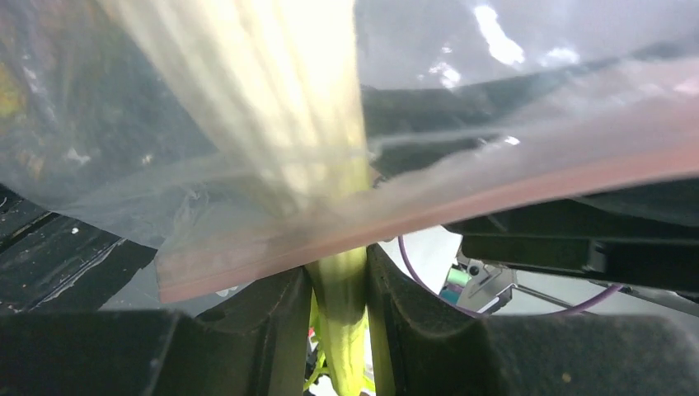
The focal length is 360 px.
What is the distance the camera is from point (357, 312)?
5.00 inches

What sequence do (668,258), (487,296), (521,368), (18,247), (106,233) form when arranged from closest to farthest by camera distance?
1. (521,368)
2. (668,258)
3. (18,247)
4. (106,233)
5. (487,296)

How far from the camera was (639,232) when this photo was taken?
94mm

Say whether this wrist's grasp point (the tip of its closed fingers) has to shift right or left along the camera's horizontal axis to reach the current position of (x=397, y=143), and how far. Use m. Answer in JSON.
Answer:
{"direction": "right", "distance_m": 0.018}

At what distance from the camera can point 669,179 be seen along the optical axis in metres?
0.080

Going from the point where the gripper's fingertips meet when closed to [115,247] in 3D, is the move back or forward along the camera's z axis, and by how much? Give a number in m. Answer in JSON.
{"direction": "forward", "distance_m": 0.233}

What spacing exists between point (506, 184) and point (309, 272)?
2.54 inches

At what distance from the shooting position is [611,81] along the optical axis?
89 mm

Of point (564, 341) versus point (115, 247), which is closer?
point (564, 341)

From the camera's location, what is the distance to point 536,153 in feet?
0.300

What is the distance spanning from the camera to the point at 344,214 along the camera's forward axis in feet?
0.344

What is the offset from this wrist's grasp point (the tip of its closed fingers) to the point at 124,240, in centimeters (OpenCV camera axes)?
(-23.4, 2.5, 23.4)

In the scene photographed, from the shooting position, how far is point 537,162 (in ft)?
0.299

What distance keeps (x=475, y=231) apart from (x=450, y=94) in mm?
64

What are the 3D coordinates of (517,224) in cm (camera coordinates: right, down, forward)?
(6.1, 0.8, 12.5)

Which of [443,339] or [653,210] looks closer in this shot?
[443,339]

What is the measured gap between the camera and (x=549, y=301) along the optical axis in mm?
2719

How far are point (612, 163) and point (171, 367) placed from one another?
9.9 cm

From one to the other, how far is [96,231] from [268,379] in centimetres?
38.1

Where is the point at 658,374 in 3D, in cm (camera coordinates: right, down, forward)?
(2.7, 1.5, 3.0)

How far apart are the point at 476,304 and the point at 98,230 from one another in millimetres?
700

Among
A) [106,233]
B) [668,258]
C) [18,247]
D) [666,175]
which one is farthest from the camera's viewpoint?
[106,233]

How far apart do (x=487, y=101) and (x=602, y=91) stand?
2.7 cm

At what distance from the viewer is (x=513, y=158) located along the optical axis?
3.67 inches

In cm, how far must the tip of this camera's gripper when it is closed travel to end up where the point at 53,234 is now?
31.8

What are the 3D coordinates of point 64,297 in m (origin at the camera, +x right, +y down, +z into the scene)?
(-0.277, 0.095, 0.350)
